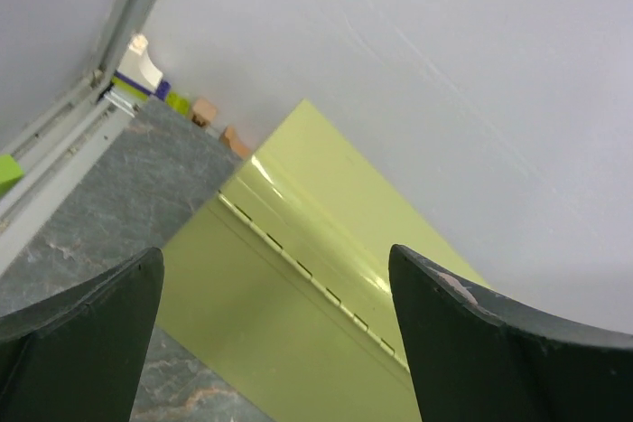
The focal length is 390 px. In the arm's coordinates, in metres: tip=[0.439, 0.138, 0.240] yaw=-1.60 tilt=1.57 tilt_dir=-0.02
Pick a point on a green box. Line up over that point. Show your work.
Green box: pixel (1, 172)
Spot straight below the gripper: (103, 390)
Offset right in the image ≈ -0.134 m
Offset up in the image ≈ 0.166 m
Image right, in the arm's axes = (cos(yaw), sin(yaw)) = (cos(-1.60), sin(-1.60)) = (-0.029, -1.000)
Image up, in the arm's axes = (-sin(yaw), cos(yaw)) = (1.000, -0.029)
Move = offset right * image right + offset up * image up = -0.134 * (-0.029, -1.000) + 0.166 * (1.000, -0.029) = (0.170, 0.129) m
Target = tip + move = (0.439, 0.138) + (0.170, 0.129) = (0.609, 0.267) m
Distance to move = sqrt(0.170^2 + 0.129^2) = 0.213 m
Lined up before the move (within 0.02 m)? 0.213 >= 0.02, so no
